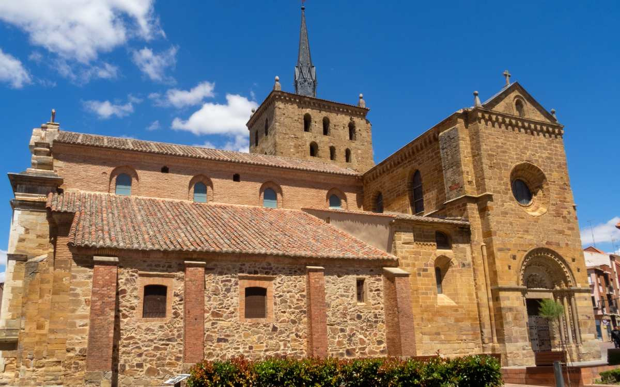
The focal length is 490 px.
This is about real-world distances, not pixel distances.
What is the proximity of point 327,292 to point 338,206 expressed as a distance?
10127mm

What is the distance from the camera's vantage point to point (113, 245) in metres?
15.3

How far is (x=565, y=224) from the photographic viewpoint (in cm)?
2289

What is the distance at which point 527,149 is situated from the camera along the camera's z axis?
76.1ft

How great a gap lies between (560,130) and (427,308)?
38.7 ft

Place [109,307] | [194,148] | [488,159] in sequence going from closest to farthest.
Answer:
[109,307] → [488,159] → [194,148]

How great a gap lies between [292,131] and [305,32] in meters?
12.2

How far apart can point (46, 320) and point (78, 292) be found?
6.04 ft

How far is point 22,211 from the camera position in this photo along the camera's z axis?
17969mm

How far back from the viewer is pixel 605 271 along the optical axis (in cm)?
5831

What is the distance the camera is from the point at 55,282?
15.1m

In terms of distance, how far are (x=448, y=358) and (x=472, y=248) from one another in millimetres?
8753

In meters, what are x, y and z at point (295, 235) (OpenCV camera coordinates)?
(-0.58, 1.71, 20.02)

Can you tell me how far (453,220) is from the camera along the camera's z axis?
840 inches

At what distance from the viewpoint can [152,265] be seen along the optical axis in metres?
16.0

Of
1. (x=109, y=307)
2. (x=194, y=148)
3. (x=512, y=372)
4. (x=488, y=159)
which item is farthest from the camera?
(x=194, y=148)

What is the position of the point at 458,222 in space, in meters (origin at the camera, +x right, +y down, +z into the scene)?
(6.33, 1.22, 21.03)

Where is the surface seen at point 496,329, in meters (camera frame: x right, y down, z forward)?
(7.55, 5.52, 20.00)

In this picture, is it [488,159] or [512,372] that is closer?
[512,372]

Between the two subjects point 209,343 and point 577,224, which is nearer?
point 209,343

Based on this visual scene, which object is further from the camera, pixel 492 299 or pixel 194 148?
pixel 194 148

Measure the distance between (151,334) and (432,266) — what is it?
11.4 m

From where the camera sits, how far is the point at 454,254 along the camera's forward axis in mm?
20984
